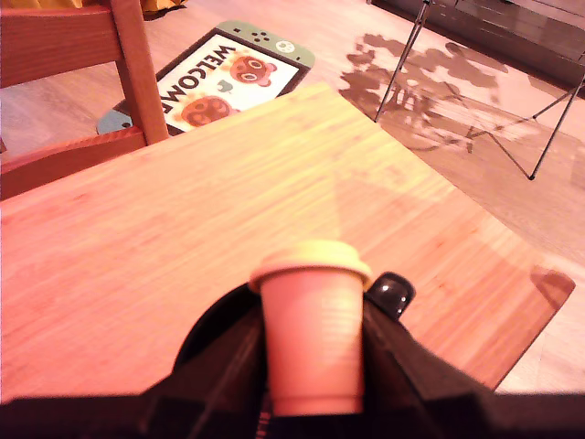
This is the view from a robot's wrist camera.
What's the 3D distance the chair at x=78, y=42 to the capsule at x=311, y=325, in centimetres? Around 39 cm.
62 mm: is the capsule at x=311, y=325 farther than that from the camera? Yes.
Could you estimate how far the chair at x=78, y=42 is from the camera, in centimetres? Around 38 cm.
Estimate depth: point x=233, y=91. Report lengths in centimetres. Around 149 cm.
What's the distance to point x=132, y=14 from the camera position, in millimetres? Around 392 mm.
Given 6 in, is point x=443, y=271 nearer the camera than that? No.
